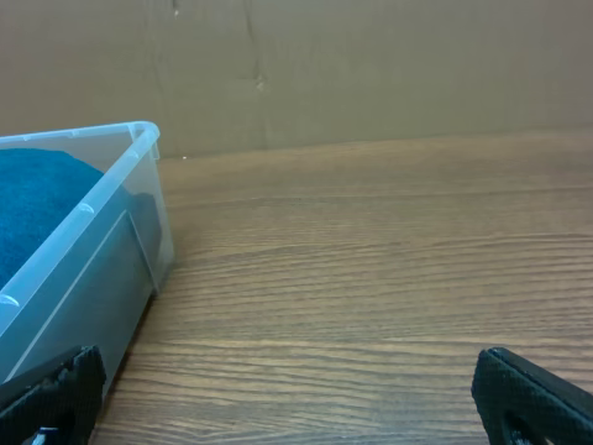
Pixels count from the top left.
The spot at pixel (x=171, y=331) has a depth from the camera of 13.2 in.
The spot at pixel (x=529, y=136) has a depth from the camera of 22.5 in.
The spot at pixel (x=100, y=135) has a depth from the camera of 14.7 in.
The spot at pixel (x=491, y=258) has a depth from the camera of 14.5 in.
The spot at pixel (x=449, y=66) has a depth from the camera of 22.0 in.
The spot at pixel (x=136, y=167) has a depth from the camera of 12.5 in.
